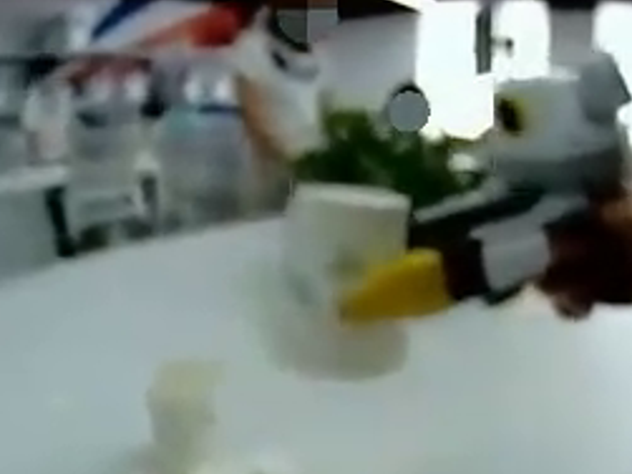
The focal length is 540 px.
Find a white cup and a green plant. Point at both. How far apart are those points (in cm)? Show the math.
White cup: at (182, 394), depth ≈ 46.5 cm
Green plant: at (366, 150), depth ≈ 91.8 cm
Gap in the image plane ≈ 41.7 cm
Depth gap = 91.8 − 46.5 = 45.3 cm
Straight-line distance = √(gap in the image plane² + depth gap²) = √(41.7² + 45.3²) = 61.6 cm
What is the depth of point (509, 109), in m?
0.266
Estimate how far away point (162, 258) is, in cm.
116.8
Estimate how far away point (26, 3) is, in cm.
478.2
